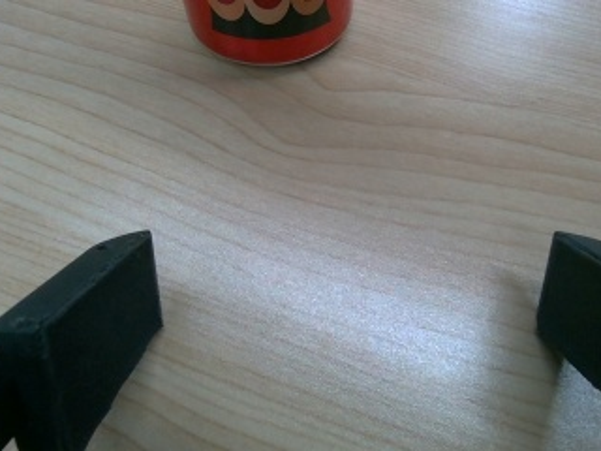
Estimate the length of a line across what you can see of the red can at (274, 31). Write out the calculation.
Actual span ≈ 4.8 cm
Edge pixels: (194, 31), (342, 31)
Span in pixels = 342 − 194 = 148 px
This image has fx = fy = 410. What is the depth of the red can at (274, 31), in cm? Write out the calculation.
Distance = focal length × actual span / span in pixels = 410 × 4.8 / 148 = 13.3 cm
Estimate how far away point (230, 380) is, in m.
0.093
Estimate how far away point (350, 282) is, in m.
0.103
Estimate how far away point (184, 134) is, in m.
0.125
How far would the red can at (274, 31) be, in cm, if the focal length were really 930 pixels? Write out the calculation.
Distance = focal length × actual span / span in pixels = 930 × 4.8 / 148 = 30.2 cm
